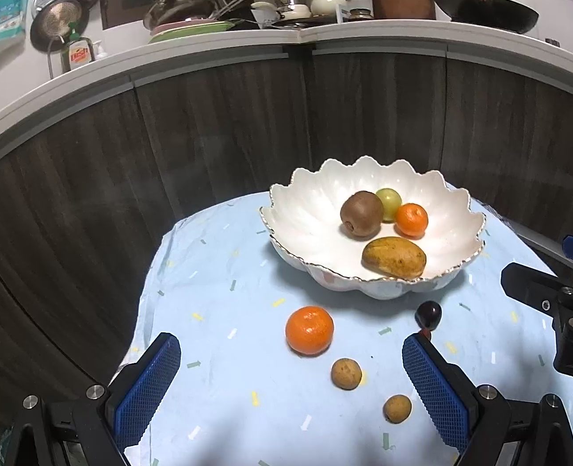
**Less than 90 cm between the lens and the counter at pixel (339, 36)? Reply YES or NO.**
YES

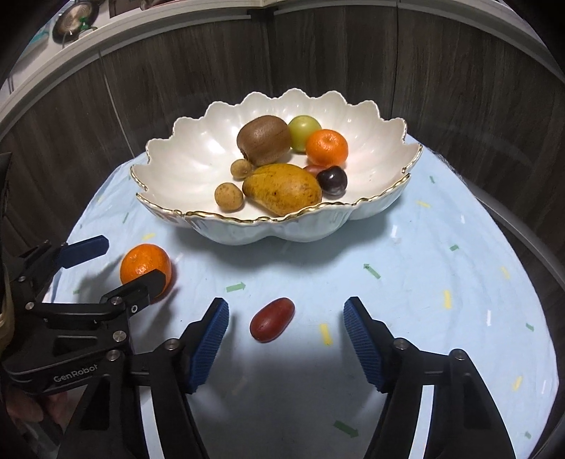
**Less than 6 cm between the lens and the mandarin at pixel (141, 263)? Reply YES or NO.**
NO

